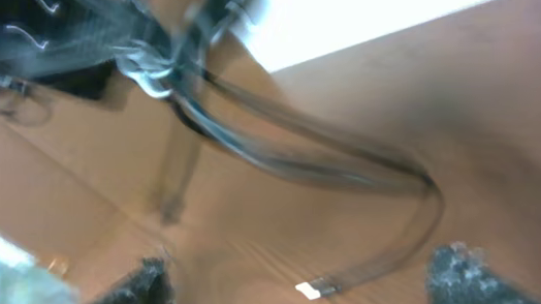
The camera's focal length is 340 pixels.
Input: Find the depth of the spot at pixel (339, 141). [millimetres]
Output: That's 487 millimetres.
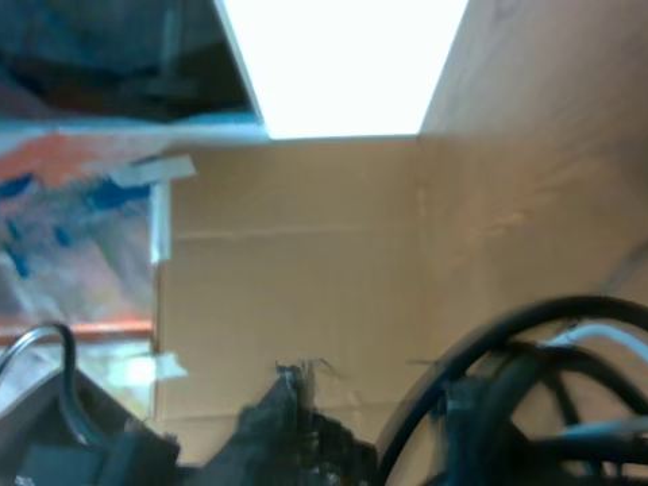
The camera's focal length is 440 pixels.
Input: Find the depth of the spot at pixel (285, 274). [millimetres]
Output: That's 992 millimetres.
